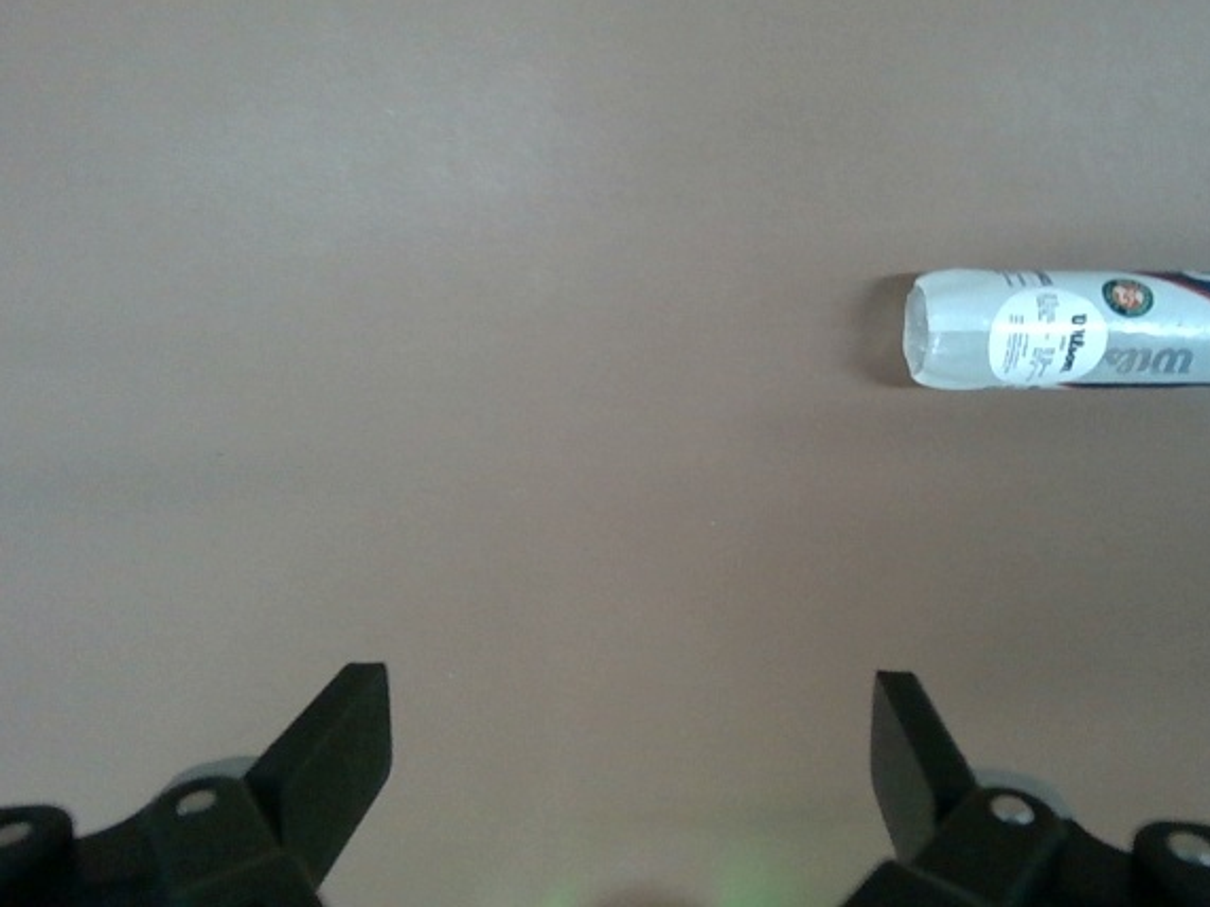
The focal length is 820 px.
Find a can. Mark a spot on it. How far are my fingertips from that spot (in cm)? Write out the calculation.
Where the fingertips would meet: pixel (633, 718), depth ≈ 16.4 cm
Can: pixel (982, 329), depth ≈ 48.3 cm
Forward = object depth - fingertip depth = 48.3 - 16.4 = 31.9 cm
Right of the fingertips ≈ 18.5 cm
Down from the fingertips ≈ -10.8 cm
Straight-line distance = √(forward² + right² + down²) = √(31.9² + 18.5² + (-10.8)²) = 38.4 cm
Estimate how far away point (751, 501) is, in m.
0.586
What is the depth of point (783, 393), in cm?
56.7
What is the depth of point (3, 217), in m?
0.543
